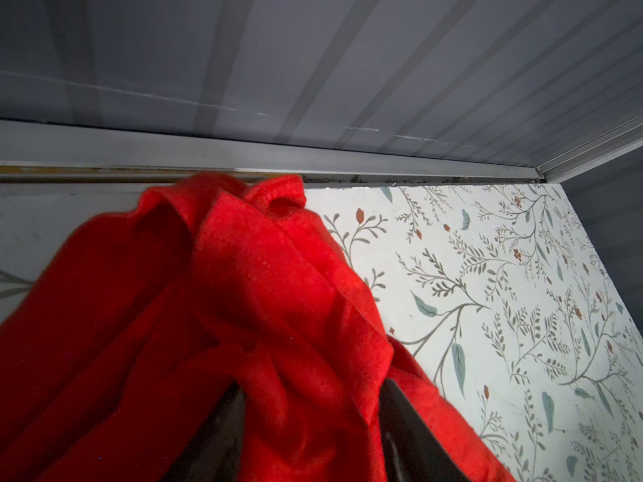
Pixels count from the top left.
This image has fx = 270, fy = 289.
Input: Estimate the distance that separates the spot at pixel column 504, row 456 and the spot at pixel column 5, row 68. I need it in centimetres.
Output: Approximately 33.5 centimetres
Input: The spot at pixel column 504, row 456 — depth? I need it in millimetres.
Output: Approximately 191 millimetres
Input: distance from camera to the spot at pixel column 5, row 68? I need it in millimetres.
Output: Approximately 103 millimetres
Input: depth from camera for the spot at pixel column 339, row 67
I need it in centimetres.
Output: Approximately 15.9 centimetres
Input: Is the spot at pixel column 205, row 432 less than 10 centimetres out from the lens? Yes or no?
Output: Yes
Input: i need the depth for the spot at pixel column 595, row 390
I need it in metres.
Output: Approximately 0.302 metres
